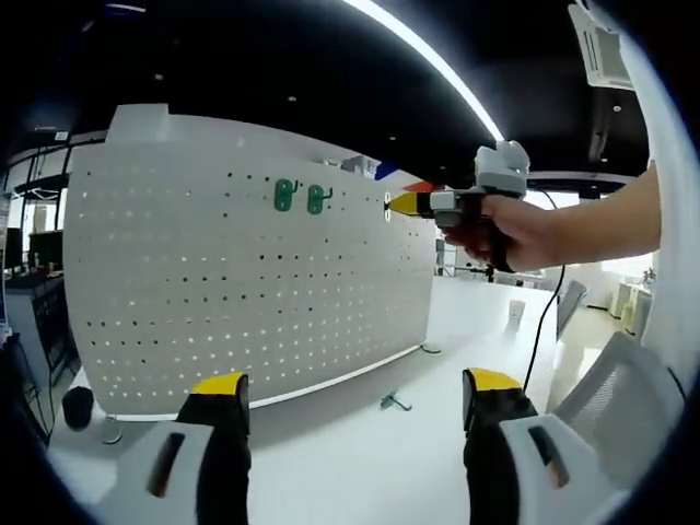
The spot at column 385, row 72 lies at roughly 182cm from the camera.
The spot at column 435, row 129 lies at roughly 286cm from the camera.
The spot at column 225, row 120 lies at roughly 210cm from the camera.
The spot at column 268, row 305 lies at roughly 30cm from the camera.
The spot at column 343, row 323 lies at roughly 39cm from the camera.
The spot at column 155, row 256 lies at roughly 20cm from the camera.
